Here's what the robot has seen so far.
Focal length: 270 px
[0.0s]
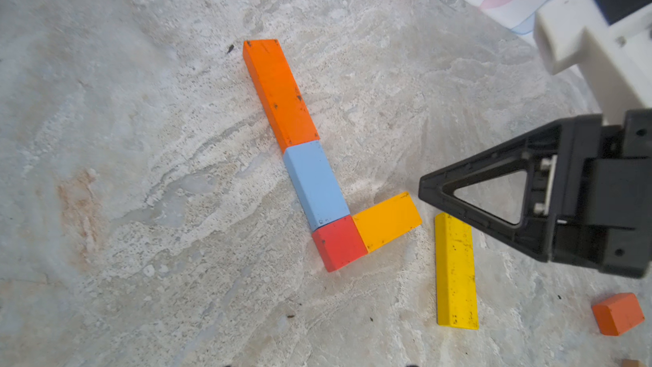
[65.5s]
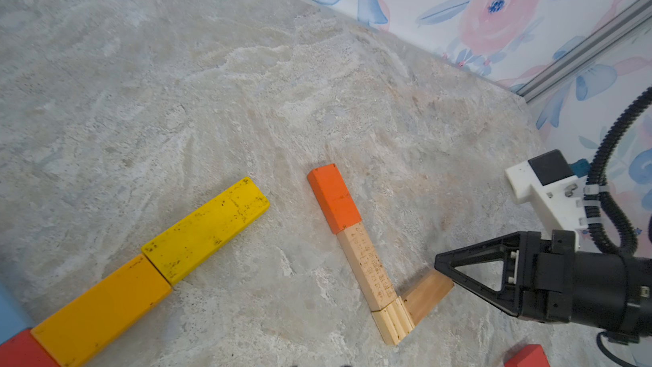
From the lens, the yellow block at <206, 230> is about 8 inches away.
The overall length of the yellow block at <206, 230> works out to 3 inches.
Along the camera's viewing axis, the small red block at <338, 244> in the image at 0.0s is 8 inches out.
